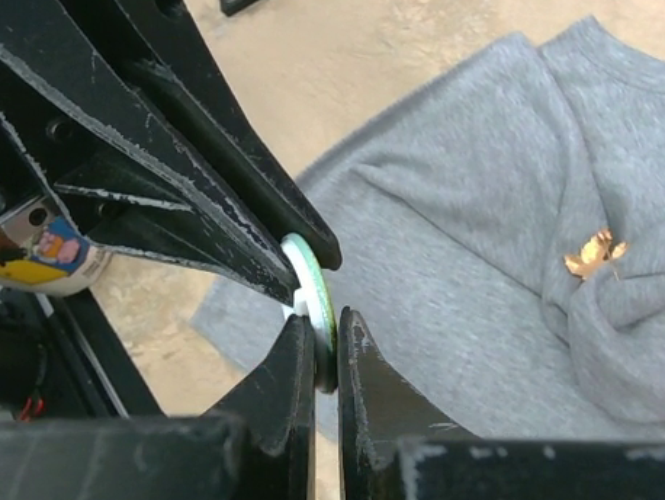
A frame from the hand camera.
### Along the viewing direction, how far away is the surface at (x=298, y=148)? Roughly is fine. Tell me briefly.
About 18 inches.

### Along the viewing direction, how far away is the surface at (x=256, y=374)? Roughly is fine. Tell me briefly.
About 4 inches.

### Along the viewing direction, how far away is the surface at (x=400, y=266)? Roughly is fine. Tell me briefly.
About 15 inches.

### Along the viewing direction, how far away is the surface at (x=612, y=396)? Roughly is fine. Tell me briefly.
About 11 inches.

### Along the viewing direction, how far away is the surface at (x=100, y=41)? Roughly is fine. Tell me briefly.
About 6 inches.

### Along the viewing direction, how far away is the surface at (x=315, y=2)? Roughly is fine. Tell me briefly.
About 19 inches.

